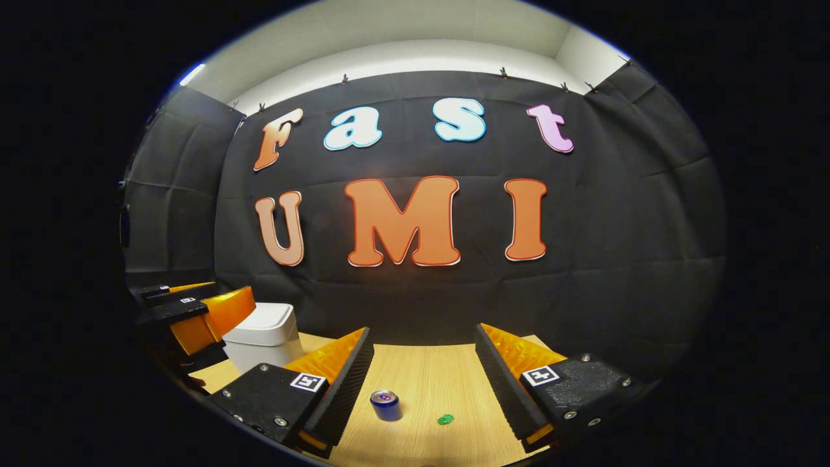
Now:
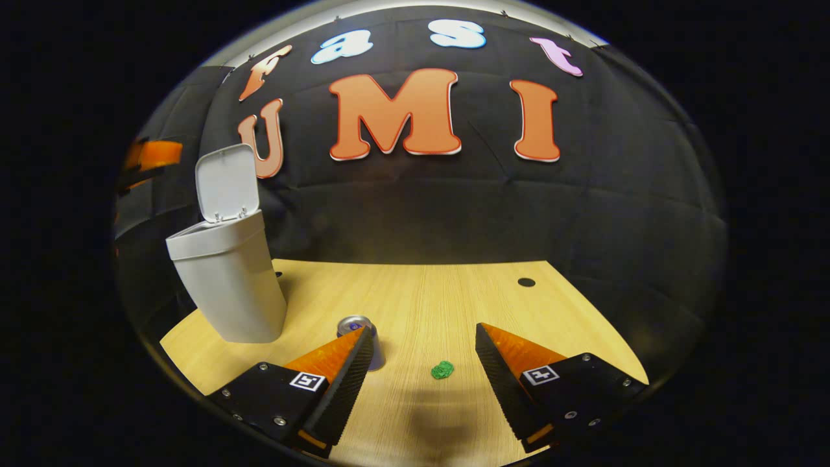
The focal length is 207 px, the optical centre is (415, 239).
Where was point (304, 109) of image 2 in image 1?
[321, 207]
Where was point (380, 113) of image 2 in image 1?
[391, 225]
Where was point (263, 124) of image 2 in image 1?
[282, 212]
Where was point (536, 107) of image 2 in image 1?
[527, 208]
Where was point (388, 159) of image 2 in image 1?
[399, 267]
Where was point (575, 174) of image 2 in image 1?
[559, 262]
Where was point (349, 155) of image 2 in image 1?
[365, 263]
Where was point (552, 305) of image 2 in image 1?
hidden
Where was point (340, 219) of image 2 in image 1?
[355, 311]
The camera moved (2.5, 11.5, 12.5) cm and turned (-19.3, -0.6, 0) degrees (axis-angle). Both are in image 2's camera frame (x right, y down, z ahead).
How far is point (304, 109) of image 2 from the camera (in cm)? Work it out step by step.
Match in image 1: (321, 207)
Lens distortion: too large to triangulate
Depth ≈ 43.0 cm
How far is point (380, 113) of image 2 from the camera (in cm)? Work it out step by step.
Match in image 1: (391, 225)
Lens distortion: too large to triangulate
Depth ≈ 42.5 cm
